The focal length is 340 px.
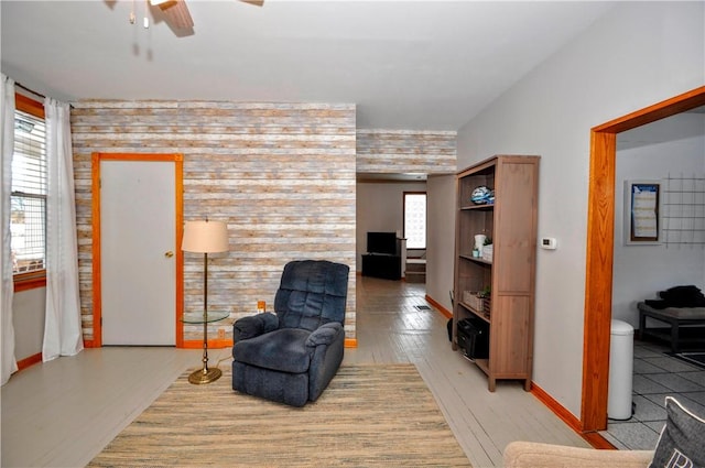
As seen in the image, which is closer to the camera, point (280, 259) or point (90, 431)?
point (90, 431)

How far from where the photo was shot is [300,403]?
2.56m

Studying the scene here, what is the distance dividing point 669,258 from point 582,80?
10.7 ft

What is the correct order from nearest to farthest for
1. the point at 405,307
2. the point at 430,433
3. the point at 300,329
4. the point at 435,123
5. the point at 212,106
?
the point at 430,433, the point at 300,329, the point at 212,106, the point at 435,123, the point at 405,307

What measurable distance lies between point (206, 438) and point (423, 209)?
27.1 ft

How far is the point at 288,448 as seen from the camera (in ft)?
7.02

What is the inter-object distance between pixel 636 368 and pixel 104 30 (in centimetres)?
540

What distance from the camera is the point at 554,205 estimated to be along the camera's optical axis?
8.76ft

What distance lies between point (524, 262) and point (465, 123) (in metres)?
2.44

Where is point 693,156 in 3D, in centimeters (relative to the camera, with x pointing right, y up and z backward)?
(414, 94, -414)

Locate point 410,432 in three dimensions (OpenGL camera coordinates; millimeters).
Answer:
(392, -1343, -2309)

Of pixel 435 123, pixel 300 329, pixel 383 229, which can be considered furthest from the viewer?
pixel 383 229

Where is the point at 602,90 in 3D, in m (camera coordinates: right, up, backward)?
(1.61, 0.92, -2.20)

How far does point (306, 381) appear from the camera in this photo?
2.58m

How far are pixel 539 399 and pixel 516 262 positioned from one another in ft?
3.65

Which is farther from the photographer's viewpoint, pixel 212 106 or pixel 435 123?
pixel 435 123

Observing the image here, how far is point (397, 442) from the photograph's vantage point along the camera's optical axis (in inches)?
86.8

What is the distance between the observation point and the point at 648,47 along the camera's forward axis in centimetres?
186

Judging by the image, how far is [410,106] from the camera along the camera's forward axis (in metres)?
3.92

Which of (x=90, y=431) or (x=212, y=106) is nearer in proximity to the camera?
(x=90, y=431)

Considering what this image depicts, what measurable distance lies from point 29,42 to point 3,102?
27.5 inches

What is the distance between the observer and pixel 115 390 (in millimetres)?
2861

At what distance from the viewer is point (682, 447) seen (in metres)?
1.09
